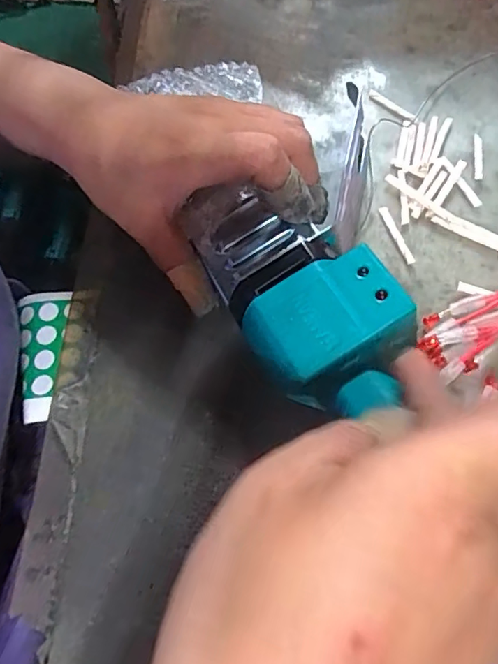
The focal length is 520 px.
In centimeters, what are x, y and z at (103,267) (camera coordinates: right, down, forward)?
(-8.1, -4.1, 30.8)

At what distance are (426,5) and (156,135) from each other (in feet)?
0.844

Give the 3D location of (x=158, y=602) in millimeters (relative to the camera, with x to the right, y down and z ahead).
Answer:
(-36, 110, 252)

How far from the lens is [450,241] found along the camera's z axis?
0.943ft

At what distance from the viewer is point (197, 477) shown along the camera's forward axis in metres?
0.266

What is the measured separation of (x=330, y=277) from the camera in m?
0.230

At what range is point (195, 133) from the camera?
9.57 inches

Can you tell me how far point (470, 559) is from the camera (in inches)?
4.86

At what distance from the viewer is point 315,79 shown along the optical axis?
1.102 ft

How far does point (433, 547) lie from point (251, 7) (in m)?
0.394

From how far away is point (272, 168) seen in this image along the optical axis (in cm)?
22.7

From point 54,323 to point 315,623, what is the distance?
22.7 centimetres

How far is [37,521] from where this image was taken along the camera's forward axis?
26.6cm

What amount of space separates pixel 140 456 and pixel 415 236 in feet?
0.614

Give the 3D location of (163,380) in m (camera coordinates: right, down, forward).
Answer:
(-0.041, 0.020, 0.279)

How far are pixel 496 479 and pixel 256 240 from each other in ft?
0.563

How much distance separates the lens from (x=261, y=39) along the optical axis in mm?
360

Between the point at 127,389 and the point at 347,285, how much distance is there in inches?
4.93
